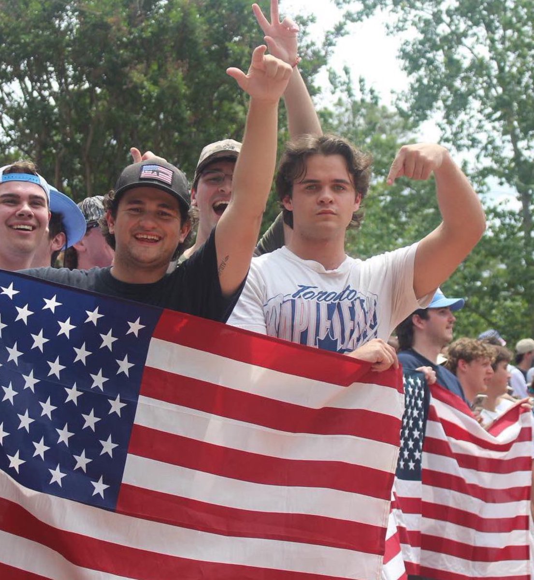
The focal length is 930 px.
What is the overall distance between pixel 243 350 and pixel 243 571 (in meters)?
0.81

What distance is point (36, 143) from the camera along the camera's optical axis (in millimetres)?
16422

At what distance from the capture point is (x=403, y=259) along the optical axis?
3.93m

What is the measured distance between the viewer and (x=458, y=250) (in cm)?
380

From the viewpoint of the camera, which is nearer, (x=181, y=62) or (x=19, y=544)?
(x=19, y=544)

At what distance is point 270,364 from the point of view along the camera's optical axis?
11.8ft

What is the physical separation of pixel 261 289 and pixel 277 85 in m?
0.89

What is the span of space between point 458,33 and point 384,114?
26.7 m

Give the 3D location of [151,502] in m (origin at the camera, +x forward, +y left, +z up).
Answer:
(3.37, 0.42, -0.77)

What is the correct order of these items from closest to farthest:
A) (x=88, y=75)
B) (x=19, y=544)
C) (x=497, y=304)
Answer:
(x=19, y=544) → (x=88, y=75) → (x=497, y=304)

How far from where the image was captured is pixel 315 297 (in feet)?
12.2

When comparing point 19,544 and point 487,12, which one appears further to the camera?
point 487,12

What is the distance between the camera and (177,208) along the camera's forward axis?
357 centimetres

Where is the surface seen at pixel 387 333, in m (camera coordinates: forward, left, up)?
(3.93, -0.51, -0.18)

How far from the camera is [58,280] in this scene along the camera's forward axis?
360cm

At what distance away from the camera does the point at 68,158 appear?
16500 mm

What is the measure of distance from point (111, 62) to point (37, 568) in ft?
45.3

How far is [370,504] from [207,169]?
206cm

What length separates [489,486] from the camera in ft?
20.6

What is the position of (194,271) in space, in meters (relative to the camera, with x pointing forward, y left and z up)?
(3.44, 0.27, 0.07)

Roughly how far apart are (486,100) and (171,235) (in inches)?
855

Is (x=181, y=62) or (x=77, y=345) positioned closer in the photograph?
(x=77, y=345)

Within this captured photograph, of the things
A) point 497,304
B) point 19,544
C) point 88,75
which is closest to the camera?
point 19,544
